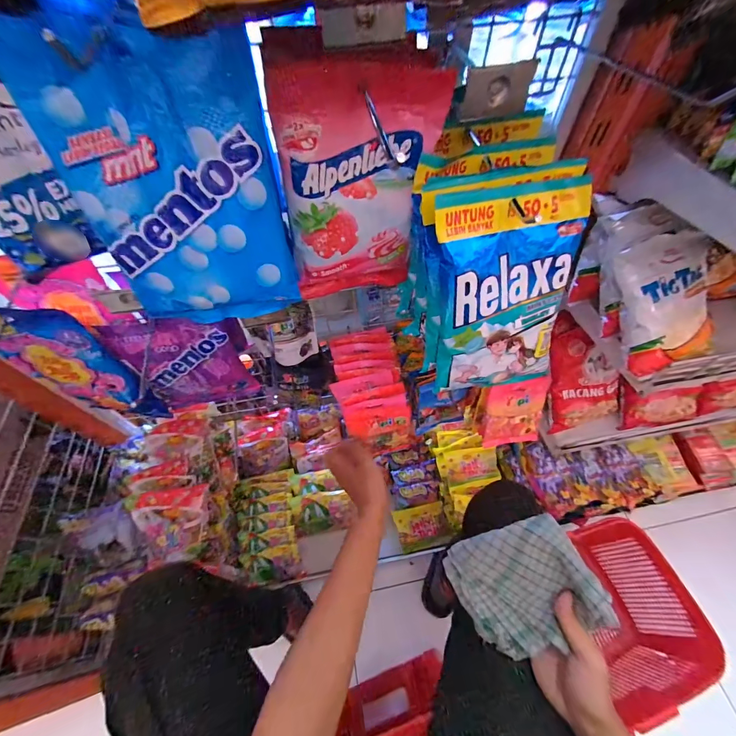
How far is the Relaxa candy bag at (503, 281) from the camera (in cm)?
30.9
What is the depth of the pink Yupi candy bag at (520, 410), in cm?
58.8
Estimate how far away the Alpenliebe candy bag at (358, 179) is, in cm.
30.5
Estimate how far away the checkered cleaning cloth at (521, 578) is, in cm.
36.8
